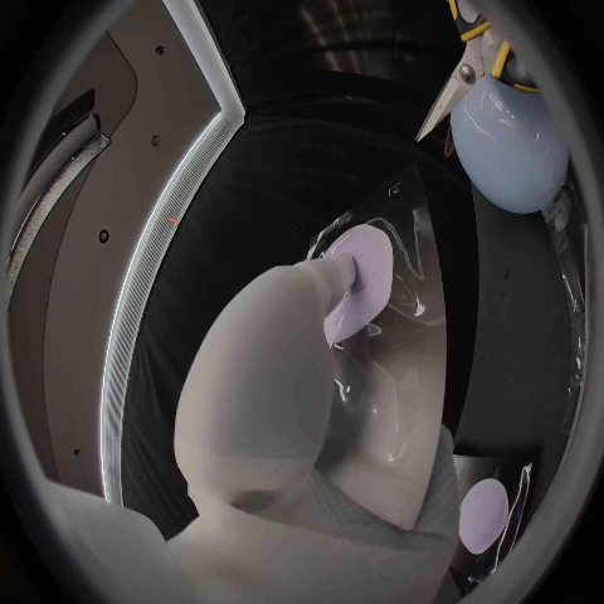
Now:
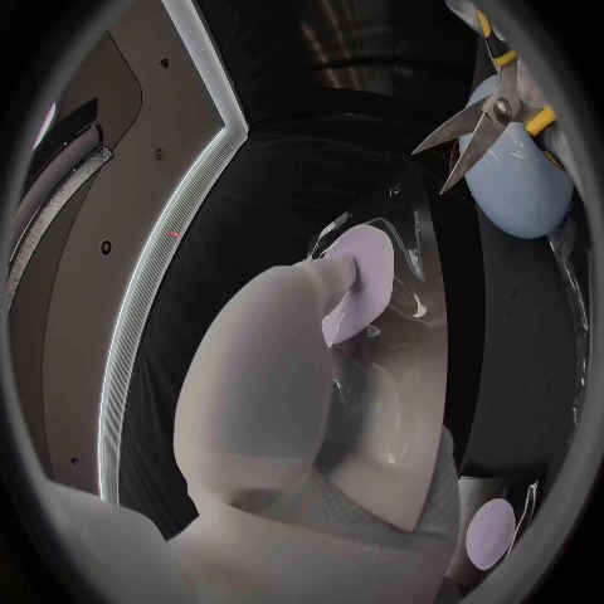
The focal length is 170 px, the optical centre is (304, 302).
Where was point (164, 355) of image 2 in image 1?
[163, 341]
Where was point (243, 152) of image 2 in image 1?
[240, 136]
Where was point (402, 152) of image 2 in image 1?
[400, 136]
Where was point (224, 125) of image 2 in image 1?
[220, 109]
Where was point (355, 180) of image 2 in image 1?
[353, 163]
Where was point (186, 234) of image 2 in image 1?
[184, 219]
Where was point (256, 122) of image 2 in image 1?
[253, 105]
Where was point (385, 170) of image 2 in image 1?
[384, 154]
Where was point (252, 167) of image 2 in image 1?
[249, 151]
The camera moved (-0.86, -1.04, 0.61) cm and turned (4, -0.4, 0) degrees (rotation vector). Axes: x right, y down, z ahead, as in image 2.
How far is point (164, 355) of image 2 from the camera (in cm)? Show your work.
Match in image 1: (163, 341)
Lens distortion: too large to triangulate
Depth by eye ≈ 83.6 cm
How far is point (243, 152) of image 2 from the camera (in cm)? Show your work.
Match in image 1: (240, 136)
Lens distortion: too large to triangulate
Depth by eye ≈ 124.5 cm
